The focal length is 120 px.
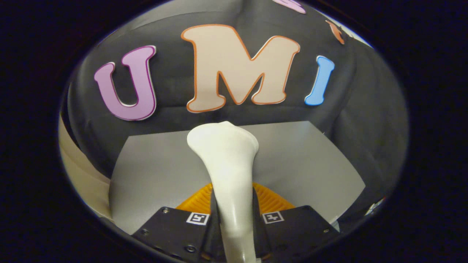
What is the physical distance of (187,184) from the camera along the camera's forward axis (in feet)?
0.500

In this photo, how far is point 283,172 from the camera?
0.181 meters

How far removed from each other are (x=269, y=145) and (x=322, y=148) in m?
0.144

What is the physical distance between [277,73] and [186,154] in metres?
0.392

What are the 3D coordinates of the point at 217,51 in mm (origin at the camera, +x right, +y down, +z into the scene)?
(-54, -265, 239)

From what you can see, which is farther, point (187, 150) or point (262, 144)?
point (262, 144)

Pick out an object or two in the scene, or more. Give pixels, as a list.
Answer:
- white garment steamer [228,161]
- pale beige strip [78,171]

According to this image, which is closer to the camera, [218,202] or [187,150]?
[218,202]

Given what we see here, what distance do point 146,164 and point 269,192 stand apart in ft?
0.675

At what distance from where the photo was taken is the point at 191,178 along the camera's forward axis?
0.527ft

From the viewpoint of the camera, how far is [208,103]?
1.206 feet

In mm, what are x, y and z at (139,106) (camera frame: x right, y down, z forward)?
(-334, -118, 292)

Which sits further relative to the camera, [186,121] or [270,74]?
[186,121]

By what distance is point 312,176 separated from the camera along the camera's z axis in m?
0.173

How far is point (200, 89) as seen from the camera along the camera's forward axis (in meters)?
0.324

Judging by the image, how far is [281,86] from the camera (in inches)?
15.25

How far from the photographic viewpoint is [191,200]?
93 millimetres

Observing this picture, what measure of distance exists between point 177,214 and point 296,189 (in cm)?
16.9
